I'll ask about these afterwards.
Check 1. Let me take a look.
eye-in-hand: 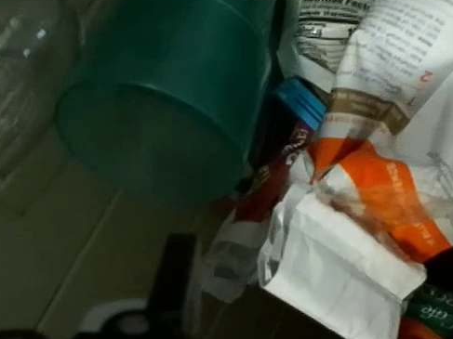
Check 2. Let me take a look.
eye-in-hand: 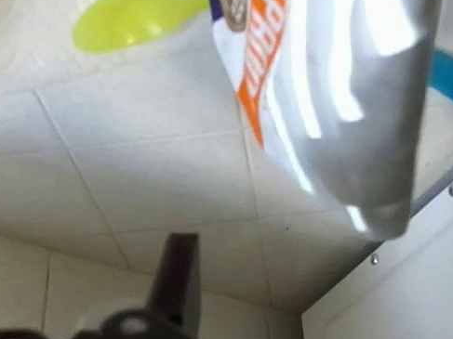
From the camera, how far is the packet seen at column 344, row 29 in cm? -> About 12 centimeters from the camera.
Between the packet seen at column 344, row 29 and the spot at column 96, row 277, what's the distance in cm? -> Best guess: 44 centimeters.
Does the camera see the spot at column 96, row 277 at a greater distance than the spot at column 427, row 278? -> Yes.
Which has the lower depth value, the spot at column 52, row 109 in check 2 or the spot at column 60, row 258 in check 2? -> The spot at column 52, row 109 in check 2.
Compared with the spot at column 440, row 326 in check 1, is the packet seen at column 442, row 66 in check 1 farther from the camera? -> No.
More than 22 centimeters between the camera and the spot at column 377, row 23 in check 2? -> No.
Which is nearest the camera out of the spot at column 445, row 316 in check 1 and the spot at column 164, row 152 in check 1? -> Going with the spot at column 164, row 152 in check 1.
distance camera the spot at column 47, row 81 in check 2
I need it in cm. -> Looks like 35 centimeters.
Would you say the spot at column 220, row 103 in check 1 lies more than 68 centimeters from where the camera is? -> No.
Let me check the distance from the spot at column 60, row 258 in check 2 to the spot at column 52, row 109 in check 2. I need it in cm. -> They're about 17 centimeters apart.
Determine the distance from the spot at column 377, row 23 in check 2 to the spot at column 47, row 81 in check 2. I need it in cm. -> Best guess: 26 centimeters.
